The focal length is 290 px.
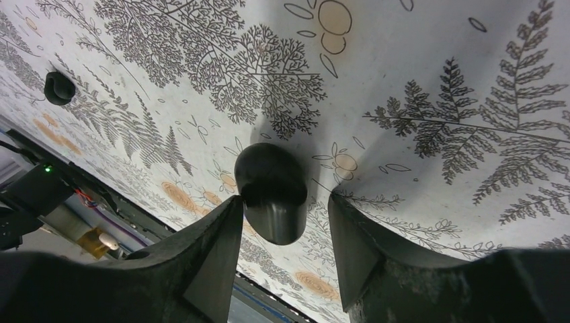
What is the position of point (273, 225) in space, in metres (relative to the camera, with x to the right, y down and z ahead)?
(-0.007, 0.029, 0.140)

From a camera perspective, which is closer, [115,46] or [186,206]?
[115,46]

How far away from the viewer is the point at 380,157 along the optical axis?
11.5 centimetres

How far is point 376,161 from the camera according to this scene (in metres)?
0.117

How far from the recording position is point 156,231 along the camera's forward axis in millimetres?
420

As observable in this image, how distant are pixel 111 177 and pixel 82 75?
182 millimetres

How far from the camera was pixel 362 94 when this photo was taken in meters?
0.099

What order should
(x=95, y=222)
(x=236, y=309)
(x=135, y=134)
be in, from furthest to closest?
(x=95, y=222)
(x=236, y=309)
(x=135, y=134)

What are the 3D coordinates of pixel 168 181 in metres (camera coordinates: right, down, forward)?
(-0.105, 0.014, 0.254)

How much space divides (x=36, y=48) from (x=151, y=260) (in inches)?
8.81

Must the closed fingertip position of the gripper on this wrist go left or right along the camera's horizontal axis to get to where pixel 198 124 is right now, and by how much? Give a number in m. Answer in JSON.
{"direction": "left", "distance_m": 0.050}

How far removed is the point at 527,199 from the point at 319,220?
100mm

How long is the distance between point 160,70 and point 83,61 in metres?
0.074

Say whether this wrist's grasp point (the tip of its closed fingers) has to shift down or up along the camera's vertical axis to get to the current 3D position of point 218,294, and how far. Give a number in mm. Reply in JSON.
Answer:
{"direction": "down", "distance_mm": 25}

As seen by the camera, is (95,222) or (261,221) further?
(95,222)

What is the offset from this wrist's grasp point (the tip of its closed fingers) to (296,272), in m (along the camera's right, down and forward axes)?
(0.008, 0.075, 0.104)

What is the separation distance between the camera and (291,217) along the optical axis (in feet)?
0.447

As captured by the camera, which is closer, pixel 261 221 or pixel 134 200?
pixel 261 221

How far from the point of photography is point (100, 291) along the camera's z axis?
4.3 cm

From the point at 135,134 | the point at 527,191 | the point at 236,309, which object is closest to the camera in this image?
the point at 527,191

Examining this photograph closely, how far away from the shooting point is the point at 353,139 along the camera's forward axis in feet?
0.378

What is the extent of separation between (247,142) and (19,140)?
470 mm

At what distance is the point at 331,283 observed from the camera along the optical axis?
23.1 centimetres

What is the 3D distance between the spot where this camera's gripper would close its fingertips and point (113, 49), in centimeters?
12.3

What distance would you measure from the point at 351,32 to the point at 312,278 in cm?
21.0

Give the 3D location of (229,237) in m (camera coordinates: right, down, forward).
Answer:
(-0.023, 0.028, 0.114)

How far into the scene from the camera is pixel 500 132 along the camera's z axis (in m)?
0.085
